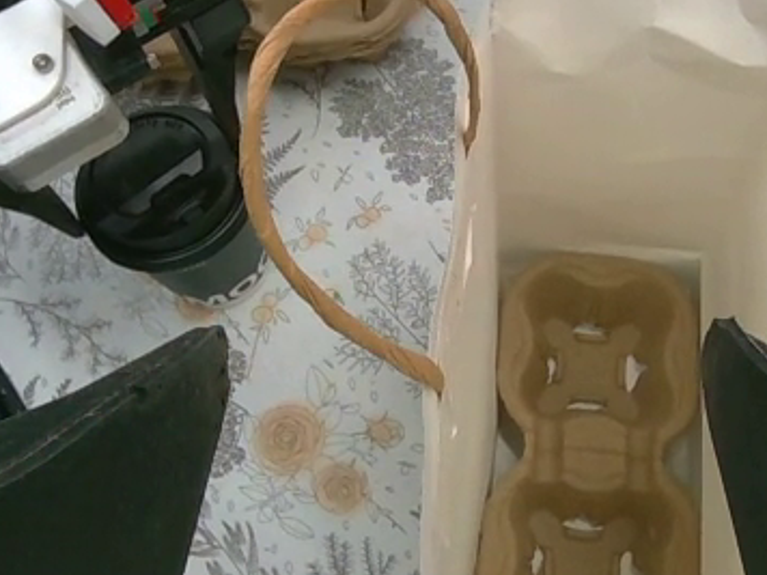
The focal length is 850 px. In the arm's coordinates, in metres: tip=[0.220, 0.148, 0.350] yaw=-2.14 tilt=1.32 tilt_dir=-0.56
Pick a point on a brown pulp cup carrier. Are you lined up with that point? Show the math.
Brown pulp cup carrier: at (589, 561)
Where the gripper would land if lowered vertically: (494, 538)
Offset right in the image ≈ 0.050 m
Offset up in the image ≈ -0.007 m
Image right, in the arm's axes = (cos(yaw), sin(yaw)) = (cos(-2.14), sin(-2.14)) = (-0.539, -0.842)
Image up, in the arm's axes = (-sin(yaw), cos(yaw)) = (0.842, -0.539)
Move = offset right × image right + offset up × image up = 0.050 × (-0.539, -0.842) + (-0.007) × (0.842, -0.539) = (-0.033, -0.038) m
New position = tip + move = (0.220, 0.148) + (-0.033, -0.038) = (0.187, 0.110) m
Length of the move = √((-0.033)² + (-0.038)²) = 0.050 m
Lined up (within 0.02 m)? 0.050 ≥ 0.02, so no
